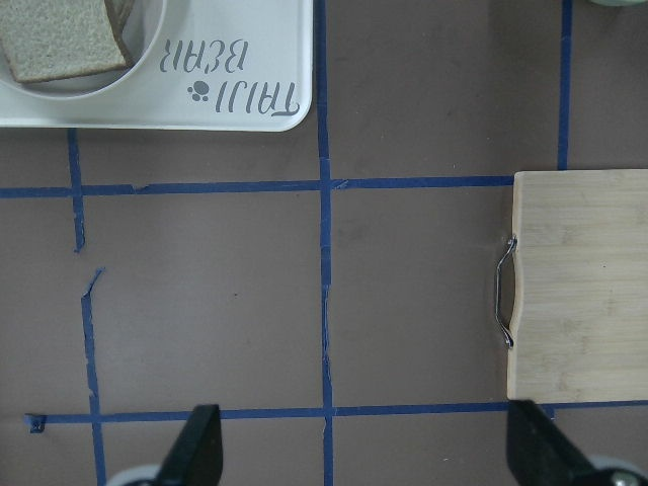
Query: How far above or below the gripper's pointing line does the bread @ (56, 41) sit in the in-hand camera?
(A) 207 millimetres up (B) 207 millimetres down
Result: (A) 207 millimetres up
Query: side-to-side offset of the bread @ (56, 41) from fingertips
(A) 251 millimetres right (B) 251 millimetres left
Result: (B) 251 millimetres left
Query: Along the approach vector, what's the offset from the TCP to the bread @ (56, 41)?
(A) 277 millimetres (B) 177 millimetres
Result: (A) 277 millimetres
